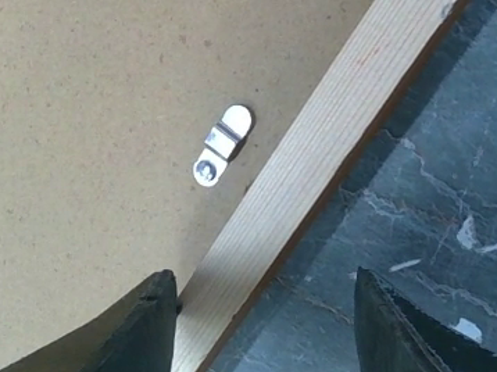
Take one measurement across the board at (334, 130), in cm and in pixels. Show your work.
Physical size ≈ 1.5 cm
Endpoints: (304, 109), (358, 147)
Size in pixels = √((358 − 304)² + (147 − 109)²) = 66 px
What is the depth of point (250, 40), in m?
0.148
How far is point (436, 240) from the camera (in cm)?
15.1
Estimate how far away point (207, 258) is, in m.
0.153
